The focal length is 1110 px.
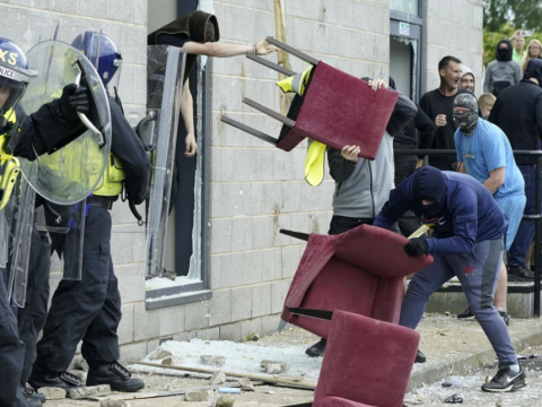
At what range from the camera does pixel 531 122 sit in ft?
35.2

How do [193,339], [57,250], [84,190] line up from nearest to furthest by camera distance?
[84,190] → [57,250] → [193,339]

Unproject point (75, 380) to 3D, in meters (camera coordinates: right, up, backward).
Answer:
(-1.16, -1.04, -6.57)

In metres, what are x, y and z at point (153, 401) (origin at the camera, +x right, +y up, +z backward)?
(-0.67, -1.13, -6.35)

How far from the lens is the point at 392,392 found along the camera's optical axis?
589cm

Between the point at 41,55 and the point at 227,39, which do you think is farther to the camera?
the point at 227,39

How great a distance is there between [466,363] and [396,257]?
1.93 metres

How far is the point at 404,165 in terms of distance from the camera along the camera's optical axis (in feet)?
34.1

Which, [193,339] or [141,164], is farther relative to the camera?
[193,339]

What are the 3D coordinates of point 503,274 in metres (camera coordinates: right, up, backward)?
(2.00, -0.61, -9.53)

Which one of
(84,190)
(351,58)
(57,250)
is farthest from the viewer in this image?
(351,58)

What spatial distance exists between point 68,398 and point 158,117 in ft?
5.93

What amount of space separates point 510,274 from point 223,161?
3.76m

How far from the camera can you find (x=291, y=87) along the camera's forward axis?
23.1 feet

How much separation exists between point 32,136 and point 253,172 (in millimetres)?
4086

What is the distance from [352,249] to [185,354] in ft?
6.13

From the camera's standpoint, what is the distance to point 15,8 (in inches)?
258

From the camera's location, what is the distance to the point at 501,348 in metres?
7.42

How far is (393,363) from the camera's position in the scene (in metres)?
5.86

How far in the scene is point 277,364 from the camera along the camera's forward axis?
730cm

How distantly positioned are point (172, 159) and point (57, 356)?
1.39 metres

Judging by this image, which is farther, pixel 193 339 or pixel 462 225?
pixel 193 339

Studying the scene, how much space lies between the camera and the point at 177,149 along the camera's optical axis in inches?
334
